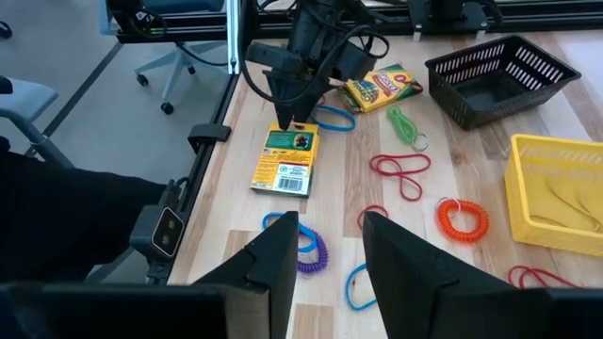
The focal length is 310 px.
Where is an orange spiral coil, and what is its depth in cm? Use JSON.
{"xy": [450, 203], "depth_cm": 34.7}
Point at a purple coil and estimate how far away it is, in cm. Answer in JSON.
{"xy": [313, 267], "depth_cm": 32.0}
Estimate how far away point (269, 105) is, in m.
0.481
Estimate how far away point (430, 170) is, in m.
0.383
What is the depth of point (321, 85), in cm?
40.3
